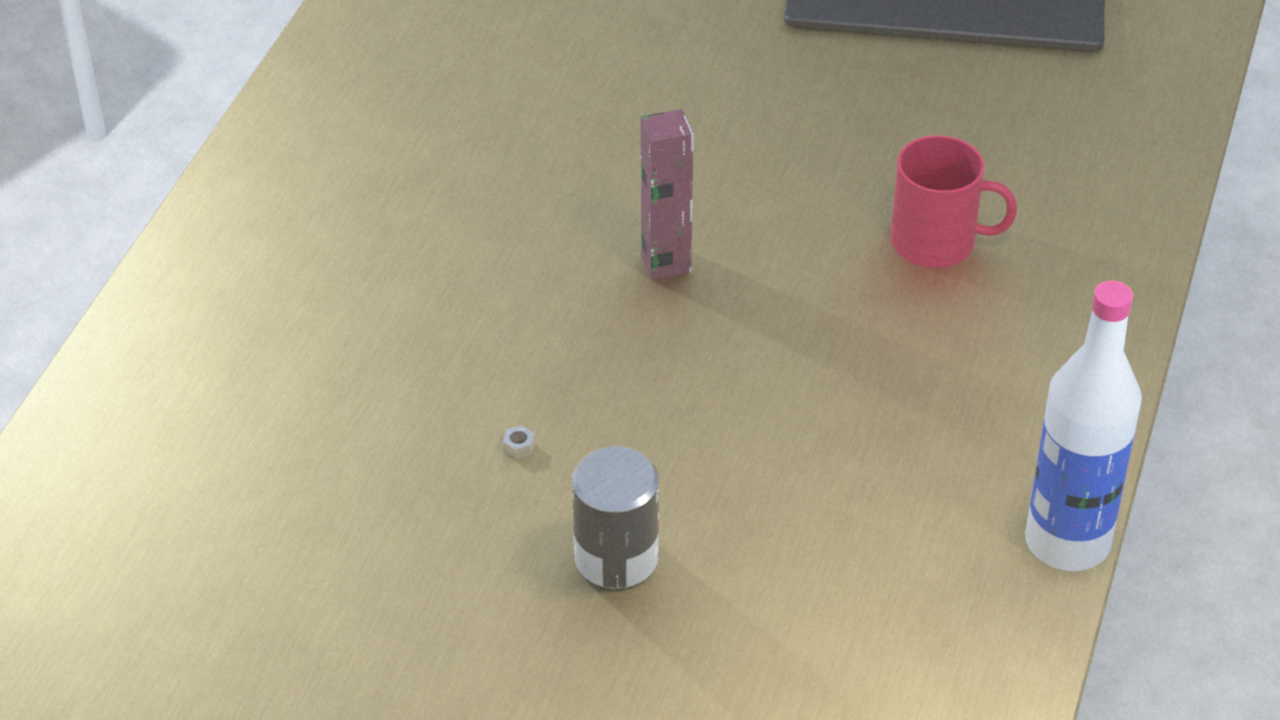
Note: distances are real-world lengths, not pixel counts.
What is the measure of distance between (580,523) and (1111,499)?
45.2 cm

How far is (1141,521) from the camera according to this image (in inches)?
124.06

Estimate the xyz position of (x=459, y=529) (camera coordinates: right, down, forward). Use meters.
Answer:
(-0.160, 0.150, 2.210)

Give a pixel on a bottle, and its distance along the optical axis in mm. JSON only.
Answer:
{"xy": [1086, 442], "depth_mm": 2058}

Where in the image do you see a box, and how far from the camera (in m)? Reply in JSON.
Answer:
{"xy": [666, 193], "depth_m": 2.355}

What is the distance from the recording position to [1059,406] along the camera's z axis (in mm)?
2054

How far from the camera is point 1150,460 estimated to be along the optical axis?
3.223 meters

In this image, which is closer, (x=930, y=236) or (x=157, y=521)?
(x=157, y=521)

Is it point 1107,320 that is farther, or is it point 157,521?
point 157,521

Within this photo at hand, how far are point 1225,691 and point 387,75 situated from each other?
123.2cm

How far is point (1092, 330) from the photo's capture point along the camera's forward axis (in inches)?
79.00

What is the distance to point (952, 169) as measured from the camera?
2453mm

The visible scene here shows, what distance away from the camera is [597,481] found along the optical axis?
2103mm

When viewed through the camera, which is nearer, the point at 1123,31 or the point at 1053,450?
the point at 1053,450

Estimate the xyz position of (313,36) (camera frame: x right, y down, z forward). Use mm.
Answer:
(-354, -351, 2699)

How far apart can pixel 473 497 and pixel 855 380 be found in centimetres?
38.0

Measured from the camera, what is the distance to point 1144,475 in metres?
3.205

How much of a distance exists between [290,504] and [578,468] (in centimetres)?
28.9

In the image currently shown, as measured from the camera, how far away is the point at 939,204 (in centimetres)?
238.4
